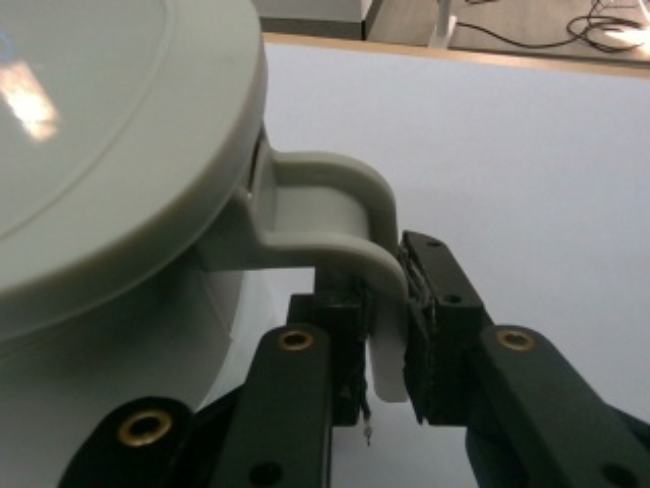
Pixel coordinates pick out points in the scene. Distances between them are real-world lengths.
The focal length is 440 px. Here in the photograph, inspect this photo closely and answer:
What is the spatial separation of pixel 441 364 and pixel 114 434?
0.05m

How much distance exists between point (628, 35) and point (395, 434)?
1854 mm

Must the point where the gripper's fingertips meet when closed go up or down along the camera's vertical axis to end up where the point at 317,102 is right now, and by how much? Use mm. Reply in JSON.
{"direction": "up", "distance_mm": 95}

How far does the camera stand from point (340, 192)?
102 mm

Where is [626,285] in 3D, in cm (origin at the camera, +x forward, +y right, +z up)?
(17.8, 12.6, -1.7)

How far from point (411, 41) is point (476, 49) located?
228 mm

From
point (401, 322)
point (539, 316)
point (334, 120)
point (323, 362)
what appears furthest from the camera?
point (334, 120)

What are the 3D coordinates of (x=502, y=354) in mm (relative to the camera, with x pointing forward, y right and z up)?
(69, 28, -18)

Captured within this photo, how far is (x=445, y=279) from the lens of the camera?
0.09 meters

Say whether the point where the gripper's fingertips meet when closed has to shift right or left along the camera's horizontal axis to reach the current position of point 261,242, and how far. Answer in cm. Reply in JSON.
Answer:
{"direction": "left", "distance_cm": 2.4}

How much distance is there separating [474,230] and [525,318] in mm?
47

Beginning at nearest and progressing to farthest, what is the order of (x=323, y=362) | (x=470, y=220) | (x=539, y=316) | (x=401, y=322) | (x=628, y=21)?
(x=323, y=362) < (x=401, y=322) < (x=539, y=316) < (x=470, y=220) < (x=628, y=21)

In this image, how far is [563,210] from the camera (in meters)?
0.21

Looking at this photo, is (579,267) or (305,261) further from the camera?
(579,267)

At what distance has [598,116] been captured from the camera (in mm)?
248

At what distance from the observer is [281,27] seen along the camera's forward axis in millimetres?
1539

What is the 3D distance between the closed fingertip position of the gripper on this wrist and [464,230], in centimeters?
10.5

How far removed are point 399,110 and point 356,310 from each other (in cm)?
20.6

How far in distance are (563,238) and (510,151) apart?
6.1cm

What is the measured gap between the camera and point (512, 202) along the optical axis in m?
0.21

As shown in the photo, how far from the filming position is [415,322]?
86 millimetres

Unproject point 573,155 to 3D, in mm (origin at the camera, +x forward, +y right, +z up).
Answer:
(229, 133, 47)

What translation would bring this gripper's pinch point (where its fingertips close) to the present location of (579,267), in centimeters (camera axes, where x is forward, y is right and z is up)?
(7.3, 9.7, -0.2)

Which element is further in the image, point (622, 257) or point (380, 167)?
point (380, 167)

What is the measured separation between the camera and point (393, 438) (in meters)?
0.15

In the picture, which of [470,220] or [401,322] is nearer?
[401,322]

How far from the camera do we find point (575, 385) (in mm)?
62
